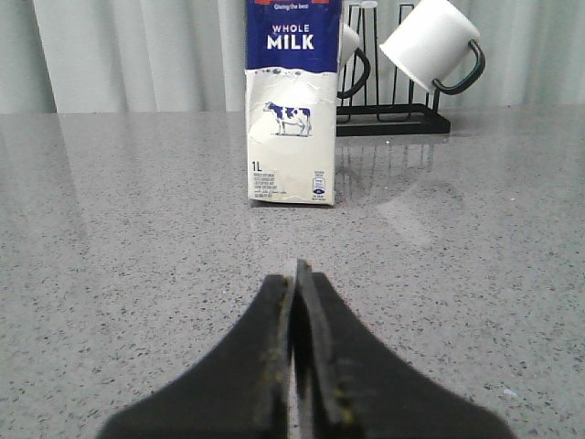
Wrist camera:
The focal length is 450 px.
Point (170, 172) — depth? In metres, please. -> about 0.481 metres
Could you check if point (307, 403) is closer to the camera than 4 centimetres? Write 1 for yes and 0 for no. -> 0
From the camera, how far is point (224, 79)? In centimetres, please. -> about 75.5 centimetres
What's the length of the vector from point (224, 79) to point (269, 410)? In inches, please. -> about 29.2 inches
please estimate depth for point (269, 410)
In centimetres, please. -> about 6.0 centimetres
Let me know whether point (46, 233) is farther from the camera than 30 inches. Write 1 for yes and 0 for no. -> 0
